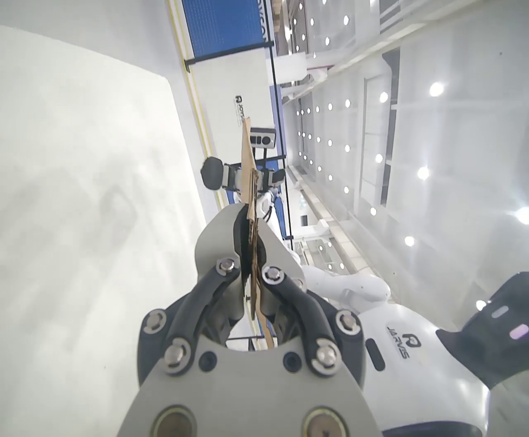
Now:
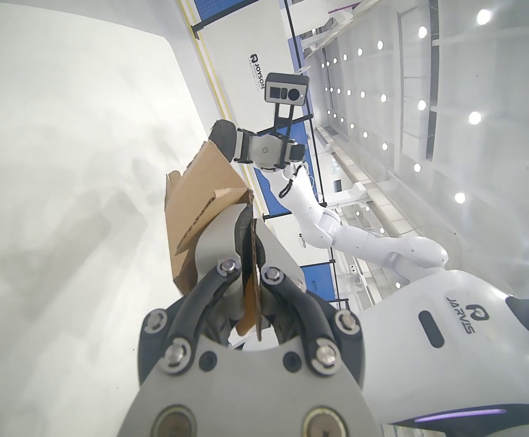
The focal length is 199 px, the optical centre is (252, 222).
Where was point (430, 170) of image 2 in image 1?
[384, 215]
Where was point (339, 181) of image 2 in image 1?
[305, 216]
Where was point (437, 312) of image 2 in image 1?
[379, 339]
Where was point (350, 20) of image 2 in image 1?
[324, 79]
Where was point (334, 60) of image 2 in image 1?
[308, 110]
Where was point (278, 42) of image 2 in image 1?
[261, 88]
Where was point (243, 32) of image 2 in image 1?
[231, 74]
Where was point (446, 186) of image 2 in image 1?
[397, 229]
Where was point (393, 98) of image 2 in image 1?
[355, 149]
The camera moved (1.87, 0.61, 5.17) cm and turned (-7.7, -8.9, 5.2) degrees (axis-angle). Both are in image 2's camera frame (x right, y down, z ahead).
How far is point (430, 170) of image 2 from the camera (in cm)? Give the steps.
Match in image 1: (384, 215)
Lens distortion: too large to triangulate
Depth by eye: about 416.1 cm
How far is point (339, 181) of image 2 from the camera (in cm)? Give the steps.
Match in image 1: (305, 216)
Lens distortion: small
With the camera's turn undone = (305, 216) rotated by (7.7, 8.9, -5.2) degrees = (339, 181)
Disparity in x = 339 - 339 = 0 px, too small to triangulate
Depth by eye: about 624.8 cm
